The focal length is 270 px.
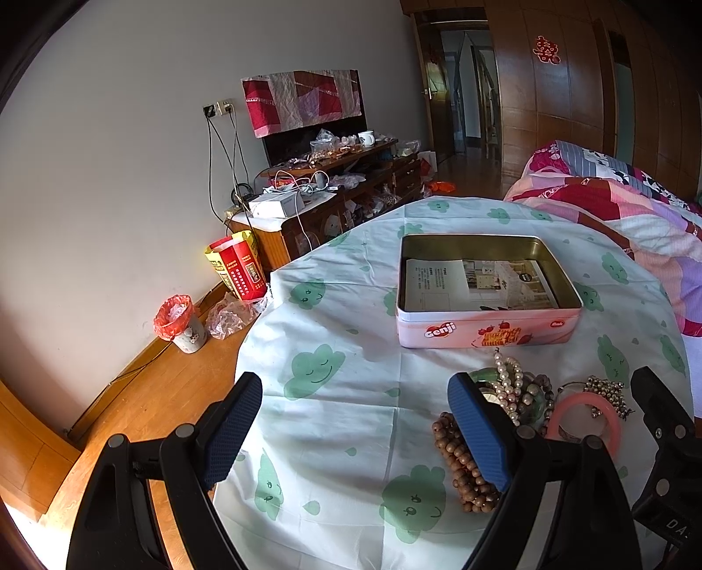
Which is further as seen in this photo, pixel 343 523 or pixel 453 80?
pixel 453 80

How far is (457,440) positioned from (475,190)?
2605 mm

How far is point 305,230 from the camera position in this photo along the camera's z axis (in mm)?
1222

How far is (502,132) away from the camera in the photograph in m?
2.246

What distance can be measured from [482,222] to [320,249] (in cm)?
28.5

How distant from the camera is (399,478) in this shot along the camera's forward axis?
0.526 feet

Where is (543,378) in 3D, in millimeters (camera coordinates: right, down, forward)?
(156, 63, 176)

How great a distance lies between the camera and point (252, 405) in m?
0.097

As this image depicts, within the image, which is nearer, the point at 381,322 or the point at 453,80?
the point at 381,322

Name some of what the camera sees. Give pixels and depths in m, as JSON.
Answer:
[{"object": "wooden beads", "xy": [461, 465], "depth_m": 0.145}]

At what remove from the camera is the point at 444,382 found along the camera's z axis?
22.6cm

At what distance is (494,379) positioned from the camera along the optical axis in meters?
0.178

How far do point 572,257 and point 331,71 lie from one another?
5.812 feet

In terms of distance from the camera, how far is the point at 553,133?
1.793 meters

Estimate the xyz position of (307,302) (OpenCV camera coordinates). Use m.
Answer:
(-0.056, 0.001, 0.322)

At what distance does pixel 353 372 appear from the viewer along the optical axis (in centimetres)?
23.9

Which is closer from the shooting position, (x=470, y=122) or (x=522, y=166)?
(x=522, y=166)

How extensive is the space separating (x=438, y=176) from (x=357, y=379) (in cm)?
295.3
